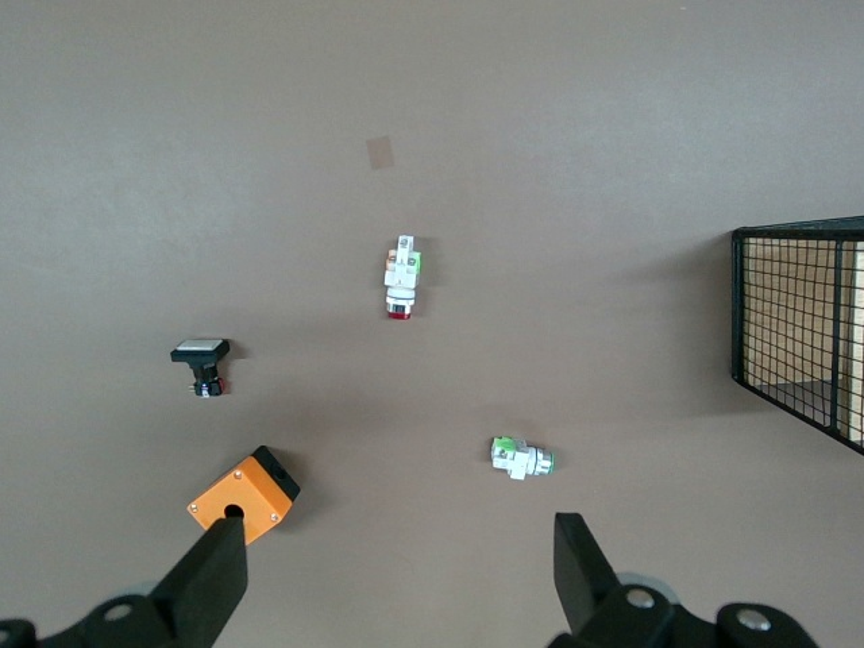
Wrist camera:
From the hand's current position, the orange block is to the left.
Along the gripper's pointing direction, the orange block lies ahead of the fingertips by 357 millimeters.
